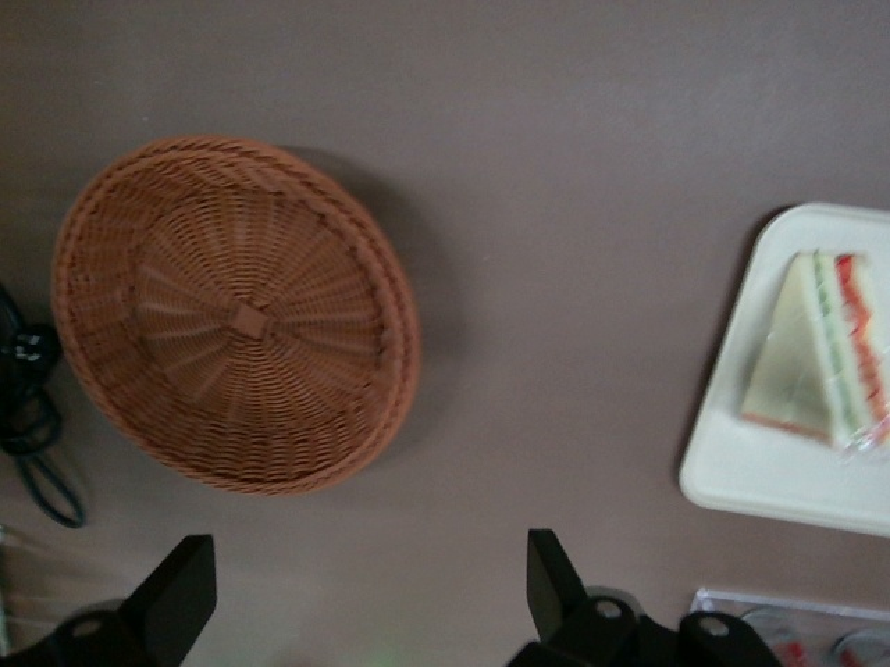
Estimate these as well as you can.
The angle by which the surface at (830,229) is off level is 3°.
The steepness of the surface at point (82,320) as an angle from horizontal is 57°.
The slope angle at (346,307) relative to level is 3°.
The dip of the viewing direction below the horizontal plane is 70°.
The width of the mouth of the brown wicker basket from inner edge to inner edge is 266 millimeters.
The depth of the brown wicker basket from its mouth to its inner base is 47 millimeters.
